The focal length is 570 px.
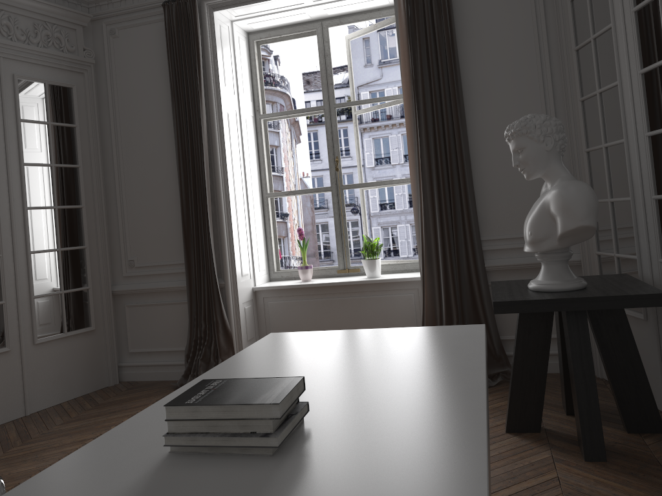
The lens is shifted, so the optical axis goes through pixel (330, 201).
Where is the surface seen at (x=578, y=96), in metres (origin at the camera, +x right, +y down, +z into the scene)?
(1.62, -0.69, 3.72)

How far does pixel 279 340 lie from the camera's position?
229 cm

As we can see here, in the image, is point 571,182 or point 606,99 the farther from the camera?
point 606,99

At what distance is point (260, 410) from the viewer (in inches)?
45.9

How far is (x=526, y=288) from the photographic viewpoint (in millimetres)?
3057

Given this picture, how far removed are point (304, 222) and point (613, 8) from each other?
540 cm

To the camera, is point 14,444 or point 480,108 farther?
point 480,108

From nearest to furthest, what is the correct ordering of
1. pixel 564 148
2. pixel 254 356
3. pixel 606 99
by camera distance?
pixel 254 356, pixel 564 148, pixel 606 99

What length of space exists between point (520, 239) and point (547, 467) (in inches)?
70.7

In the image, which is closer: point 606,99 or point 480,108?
point 606,99

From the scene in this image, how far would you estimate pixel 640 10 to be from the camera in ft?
9.78

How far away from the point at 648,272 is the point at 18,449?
380 cm

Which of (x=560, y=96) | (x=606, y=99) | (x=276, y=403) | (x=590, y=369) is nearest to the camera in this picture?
(x=276, y=403)

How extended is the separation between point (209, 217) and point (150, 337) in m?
1.19

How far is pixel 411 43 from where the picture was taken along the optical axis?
416 centimetres

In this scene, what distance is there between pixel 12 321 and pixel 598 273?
4.06m

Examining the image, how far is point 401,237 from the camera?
25.8 feet

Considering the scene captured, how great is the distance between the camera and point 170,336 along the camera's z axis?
4778 mm

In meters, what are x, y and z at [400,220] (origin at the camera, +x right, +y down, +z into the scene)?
(0.96, 0.26, 7.86)

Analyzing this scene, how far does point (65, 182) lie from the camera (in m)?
4.58

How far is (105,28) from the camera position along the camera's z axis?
495 cm

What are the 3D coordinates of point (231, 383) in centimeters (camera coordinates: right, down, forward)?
(-23, 42, 133)

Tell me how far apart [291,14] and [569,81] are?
2404 millimetres
